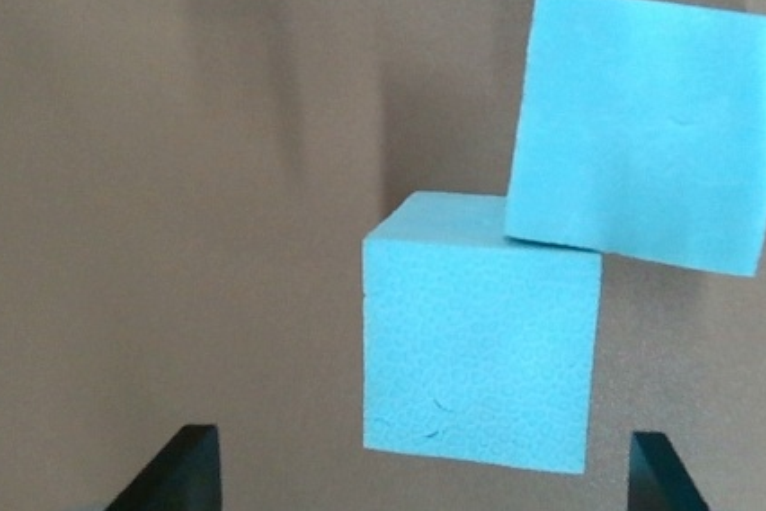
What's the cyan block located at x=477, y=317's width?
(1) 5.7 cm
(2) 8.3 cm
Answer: (1)
